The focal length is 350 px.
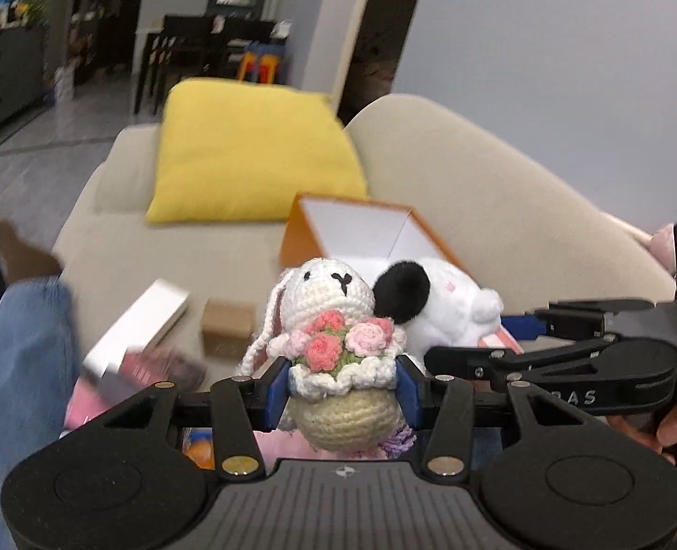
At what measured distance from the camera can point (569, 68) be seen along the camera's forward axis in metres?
0.512

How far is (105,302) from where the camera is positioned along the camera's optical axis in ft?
1.457

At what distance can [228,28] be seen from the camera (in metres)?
2.258

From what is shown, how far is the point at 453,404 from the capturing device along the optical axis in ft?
0.274

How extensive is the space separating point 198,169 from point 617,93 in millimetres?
815

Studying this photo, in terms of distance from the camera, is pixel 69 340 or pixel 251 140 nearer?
pixel 69 340

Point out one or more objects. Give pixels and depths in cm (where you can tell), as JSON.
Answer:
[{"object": "white plush dog", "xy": [441, 309]}, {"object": "open orange box", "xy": [366, 229]}, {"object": "crocheted bunny", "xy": [338, 342]}, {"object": "small brown box", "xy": [227, 328], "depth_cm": 38.7}, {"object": "beige sofa", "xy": [507, 192], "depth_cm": 48.7}, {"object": "yellow cushion", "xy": [249, 150], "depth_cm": 66.9}]

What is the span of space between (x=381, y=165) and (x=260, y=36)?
98.64 inches

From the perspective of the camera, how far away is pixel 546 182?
44.9 cm

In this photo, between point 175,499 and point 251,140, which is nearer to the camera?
point 175,499

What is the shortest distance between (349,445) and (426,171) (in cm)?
55.7

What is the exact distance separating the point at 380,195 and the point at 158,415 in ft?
2.118

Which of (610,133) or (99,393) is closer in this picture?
(99,393)

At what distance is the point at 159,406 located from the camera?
78 mm

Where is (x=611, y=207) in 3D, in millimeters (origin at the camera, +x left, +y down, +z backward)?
(-513, -130, -508)

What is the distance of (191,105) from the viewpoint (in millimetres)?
650

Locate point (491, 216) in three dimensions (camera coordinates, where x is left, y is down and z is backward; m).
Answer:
(-0.233, -0.090, -0.500)

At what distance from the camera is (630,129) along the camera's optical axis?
0.438m
